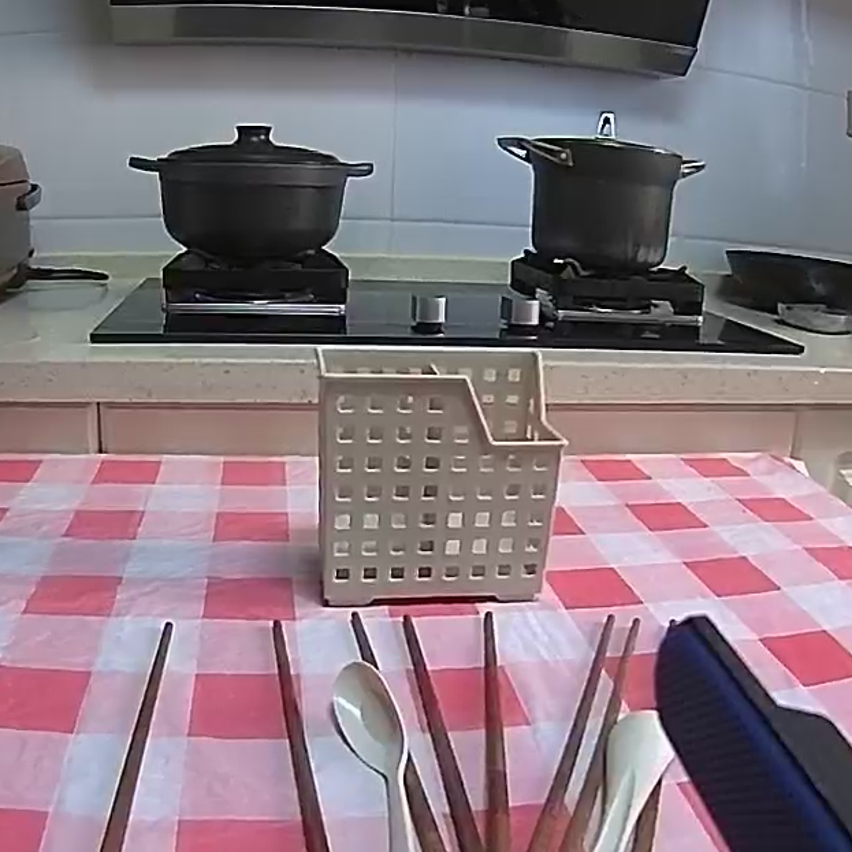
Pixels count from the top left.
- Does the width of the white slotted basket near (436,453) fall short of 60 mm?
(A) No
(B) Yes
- A
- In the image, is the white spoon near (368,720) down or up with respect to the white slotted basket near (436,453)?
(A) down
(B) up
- A
